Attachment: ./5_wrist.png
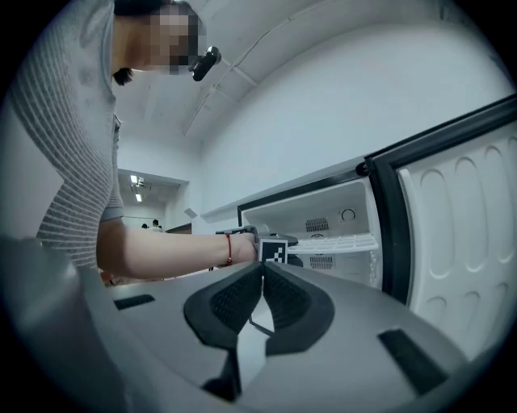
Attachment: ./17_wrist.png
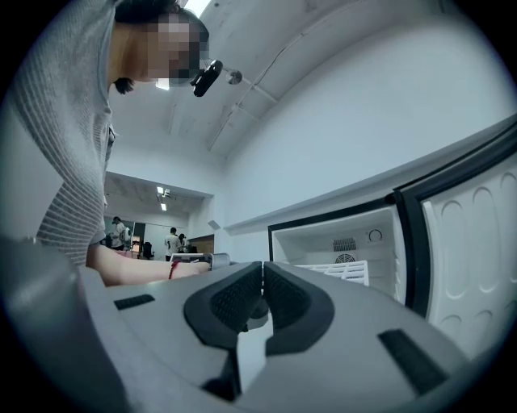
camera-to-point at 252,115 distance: 1.76 m
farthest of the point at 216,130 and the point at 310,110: the point at 216,130
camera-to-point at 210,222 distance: 2.31 m
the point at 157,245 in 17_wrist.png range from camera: 4.25 m
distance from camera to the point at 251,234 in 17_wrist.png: 1.70 m
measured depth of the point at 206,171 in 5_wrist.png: 2.07 m
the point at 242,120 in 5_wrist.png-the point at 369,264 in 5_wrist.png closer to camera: the point at 369,264 in 5_wrist.png
